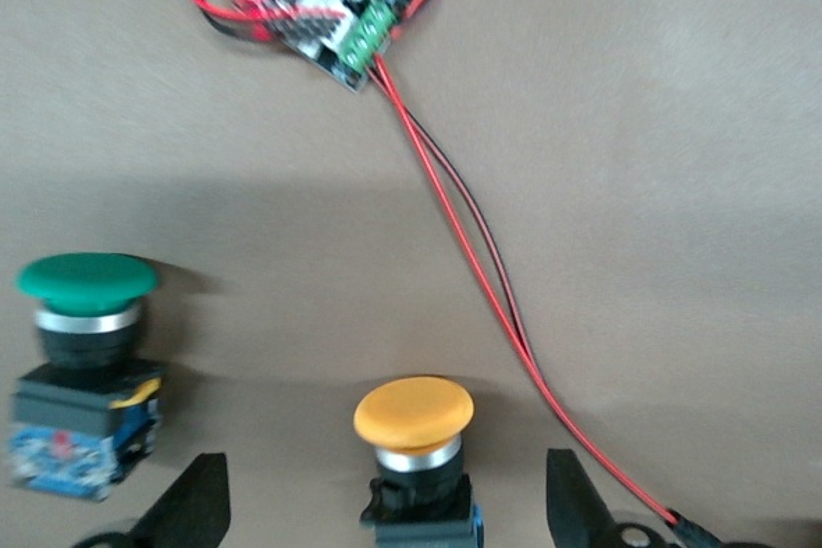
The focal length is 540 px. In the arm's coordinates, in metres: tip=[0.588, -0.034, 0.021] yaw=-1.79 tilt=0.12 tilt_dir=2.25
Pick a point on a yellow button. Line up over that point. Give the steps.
Yellow button: at (416, 477)
Where the gripper would land: (393, 453)
Gap right in the image ≈ 0.007 m
Gap up in the image ≈ -0.009 m
Image right, in the arm's axes = (cos(yaw), sin(yaw)) = (cos(-1.79), sin(-1.79)) = (-0.217, -0.976)
Image up, in the arm's axes = (-sin(yaw), cos(yaw)) = (0.976, -0.217)
Move = gap right · image right + gap up · image up = 0.007 · (-0.217, -0.976) + (-0.009) · (0.976, -0.217) = (-0.010, -0.005) m
Goal = tip + move = (0.588, -0.034) + (-0.010, -0.005) = (0.578, -0.039) m
Length of the move = √((-0.010)² + (-0.005)²) = 0.011 m
Already lined up (within 0.02 m)? 0.011 < 0.02, so yes
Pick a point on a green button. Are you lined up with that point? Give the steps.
Green button: at (85, 370)
Where the gripper would land: (393, 453)
Gap right in the image ≈ -0.104 m
Gap up in the image ≈ 0.024 m
Image right, in the arm's axes = (cos(yaw), sin(yaw)) = (cos(-1.79), sin(-1.79)) = (-0.217, -0.976)
Image up, in the arm's axes = (-sin(yaw), cos(yaw)) = (0.976, -0.217)
Move = gap right · image right + gap up · image up = -0.104 · (-0.217, -0.976) + 0.024 · (0.976, -0.217) = (0.046, 0.096) m
Goal = tip + move = (0.588, -0.034) + (0.046, 0.096) = (0.634, 0.062) m
Length of the move = √(0.046² + 0.096²) = 0.106 m
Lined up (within 0.02 m)? 0.106 ≥ 0.02, so no
